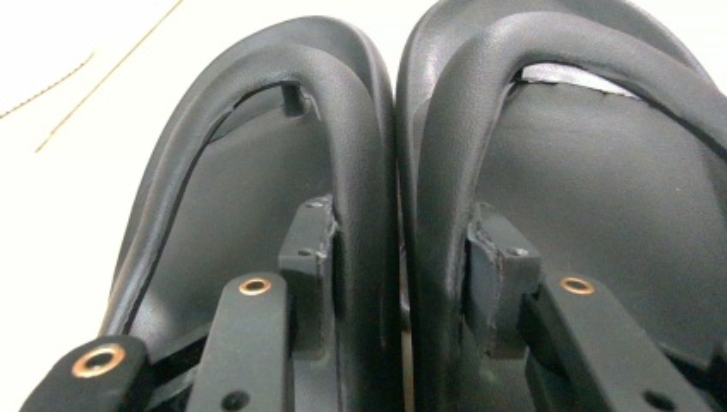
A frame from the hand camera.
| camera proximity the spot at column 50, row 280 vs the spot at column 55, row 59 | spot at column 50, row 280 |
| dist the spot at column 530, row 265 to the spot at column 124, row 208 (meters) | 0.21 |
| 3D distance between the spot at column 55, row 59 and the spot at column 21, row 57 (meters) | 0.04 |
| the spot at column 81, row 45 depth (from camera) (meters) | 0.28 |
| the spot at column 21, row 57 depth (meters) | 0.29 |
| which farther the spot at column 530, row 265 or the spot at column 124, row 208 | spot at column 124, row 208 |
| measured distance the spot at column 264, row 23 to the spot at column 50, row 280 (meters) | 0.20 |
